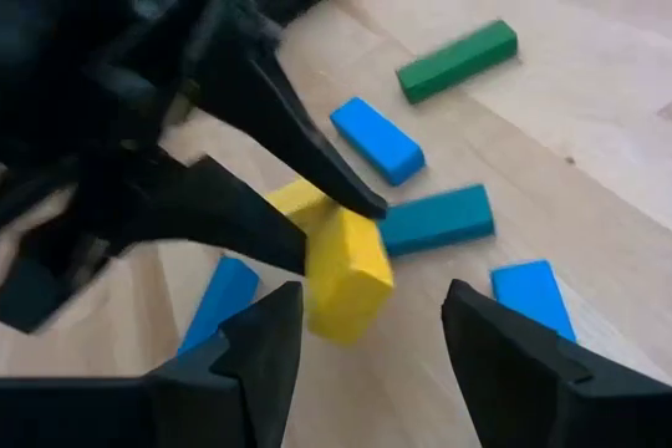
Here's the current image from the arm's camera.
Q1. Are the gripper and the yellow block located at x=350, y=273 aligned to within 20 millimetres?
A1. Yes.

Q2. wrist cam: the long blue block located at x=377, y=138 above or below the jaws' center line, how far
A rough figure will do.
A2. That's 20 millimetres up, gripper frame.

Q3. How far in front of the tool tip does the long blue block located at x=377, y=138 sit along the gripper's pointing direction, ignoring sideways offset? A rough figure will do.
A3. That'd be 156 millimetres.

